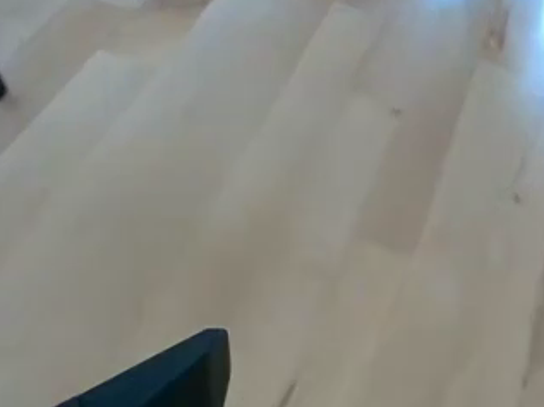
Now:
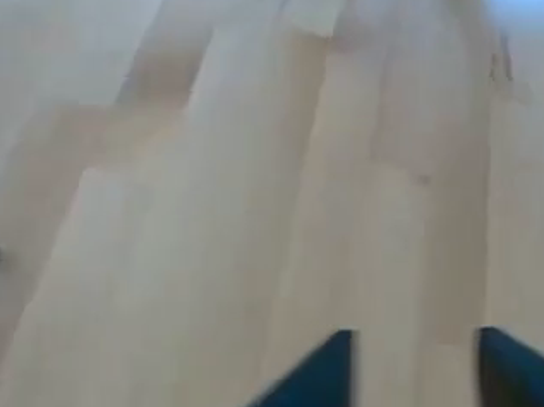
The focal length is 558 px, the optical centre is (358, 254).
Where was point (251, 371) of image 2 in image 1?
[191, 226]
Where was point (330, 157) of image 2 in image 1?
[312, 79]
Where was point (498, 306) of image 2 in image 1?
[437, 225]
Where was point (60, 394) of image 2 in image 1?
[24, 207]
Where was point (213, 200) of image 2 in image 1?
[198, 92]
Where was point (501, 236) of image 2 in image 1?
[457, 170]
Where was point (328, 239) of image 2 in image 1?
[292, 140]
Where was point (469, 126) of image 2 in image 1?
[451, 78]
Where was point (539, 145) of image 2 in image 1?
[516, 106]
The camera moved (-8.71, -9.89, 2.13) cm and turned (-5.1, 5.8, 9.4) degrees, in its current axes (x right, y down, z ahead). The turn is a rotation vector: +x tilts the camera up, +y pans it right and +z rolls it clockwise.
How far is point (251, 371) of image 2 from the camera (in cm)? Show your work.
Same point in image 1: (191, 226)
Lens distortion: small
Without the rotation = (191, 226) rotated by (5.1, -5.8, -9.4) degrees = (120, 208)
Shift in y = 208 − 371 = -163 px
Pixels from centre = 208 − 254 = -46 px
Depth = (focal length × move down − pixels from centre × move ahead) ÷ shift = (558 × (-9.89) − (-46) × 2.13) ÷ (-163) = (-5518.62 − (-97.98)) ÷ (-163) = -5420.64 ÷ (-163) = 33.3 cm
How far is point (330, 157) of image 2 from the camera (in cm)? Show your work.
Same point in image 1: (312, 79)
Lens distortion: small
Without the rotation = (312, 79) rotated by (5.1, -5.8, -9.4) degrees = (218, 35)
Shift in y = 35 − 157 = -122 px
Pixels from centre = 35 − 254 = -219 px
Depth = (focal length × move down − pixels from centre × move ahead) ÷ shift = (558 × (-9.89) − (-219) × 2.13) ÷ (-122) = (-5518.62 − (-466.47)) ÷ (-122) = -5052.15 ÷ (-122) = 41.4 cm
